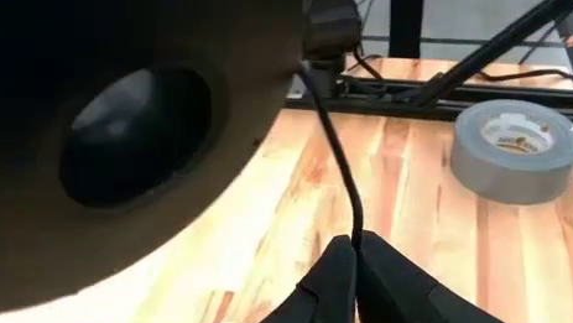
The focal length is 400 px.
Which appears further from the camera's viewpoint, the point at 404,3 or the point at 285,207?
the point at 404,3

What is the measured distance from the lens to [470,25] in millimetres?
2443

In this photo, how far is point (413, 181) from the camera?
1.581 ft

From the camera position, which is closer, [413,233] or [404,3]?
[413,233]

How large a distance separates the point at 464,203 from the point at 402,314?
42.6 cm

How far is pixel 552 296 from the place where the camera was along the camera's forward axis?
344 millimetres

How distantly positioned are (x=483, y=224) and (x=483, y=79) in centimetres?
30.2

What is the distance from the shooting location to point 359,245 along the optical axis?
9.5cm

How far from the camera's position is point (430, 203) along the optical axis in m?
0.452

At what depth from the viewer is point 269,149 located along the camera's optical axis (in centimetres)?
57.0

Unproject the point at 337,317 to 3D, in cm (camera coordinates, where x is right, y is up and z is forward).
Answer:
(0.8, -2.4, 6.1)

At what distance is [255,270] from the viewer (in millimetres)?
416

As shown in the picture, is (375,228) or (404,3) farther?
(404,3)

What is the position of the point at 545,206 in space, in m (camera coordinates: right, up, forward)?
(0.290, -0.049, 0.424)

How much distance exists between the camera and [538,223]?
40.8 cm

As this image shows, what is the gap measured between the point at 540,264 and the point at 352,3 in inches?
15.07

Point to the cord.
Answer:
(355, 222)

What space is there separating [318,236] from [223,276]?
109 millimetres
